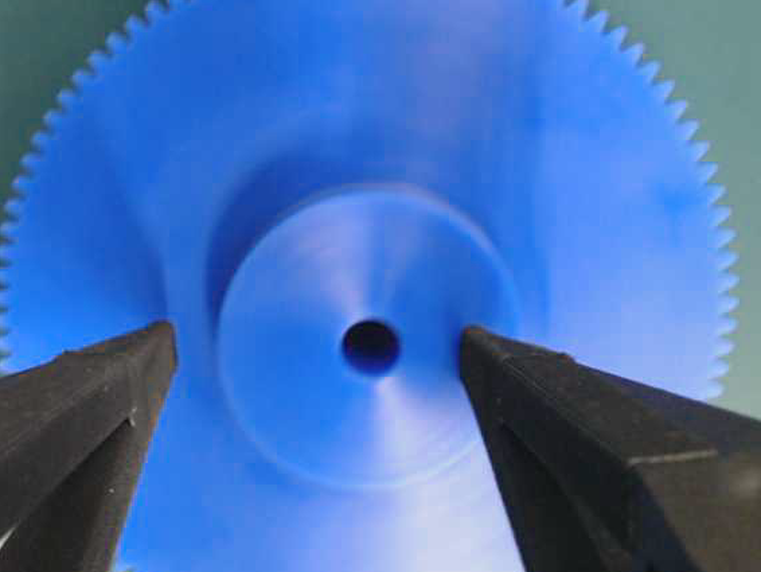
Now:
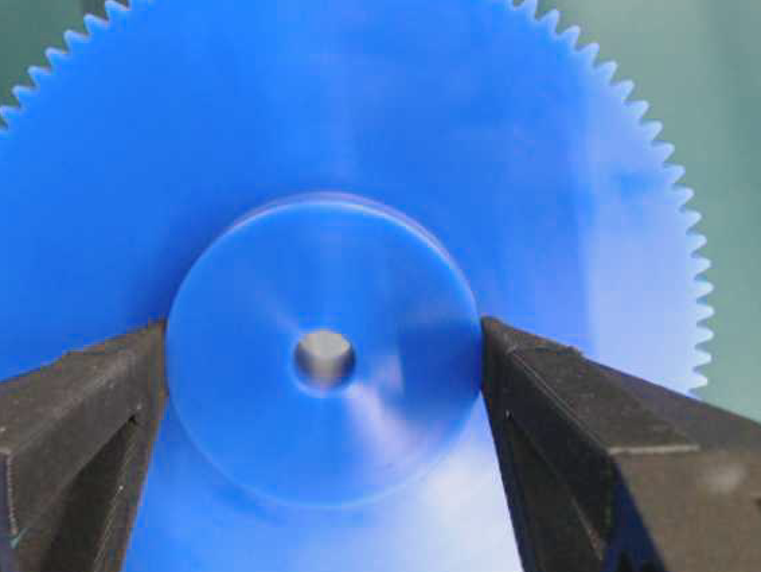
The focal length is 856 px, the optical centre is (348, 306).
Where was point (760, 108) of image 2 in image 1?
out of view
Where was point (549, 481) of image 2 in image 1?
on the gripper
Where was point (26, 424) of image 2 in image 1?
on the gripper
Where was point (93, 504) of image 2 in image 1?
on the gripper
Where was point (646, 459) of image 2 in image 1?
on the gripper
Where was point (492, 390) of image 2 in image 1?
on the gripper
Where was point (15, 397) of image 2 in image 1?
on the gripper
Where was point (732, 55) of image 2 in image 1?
out of view
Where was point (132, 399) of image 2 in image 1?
on the gripper
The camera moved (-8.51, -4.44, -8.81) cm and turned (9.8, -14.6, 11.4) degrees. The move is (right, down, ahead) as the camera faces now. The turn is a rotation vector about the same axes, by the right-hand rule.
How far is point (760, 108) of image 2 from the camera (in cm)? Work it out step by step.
Match in image 1: out of view, so can't triangulate
Depth ≈ 27.7 cm
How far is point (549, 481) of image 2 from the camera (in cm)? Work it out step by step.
Match in image 1: it moves with the camera, so can't triangulate
Depth ≈ 13.3 cm
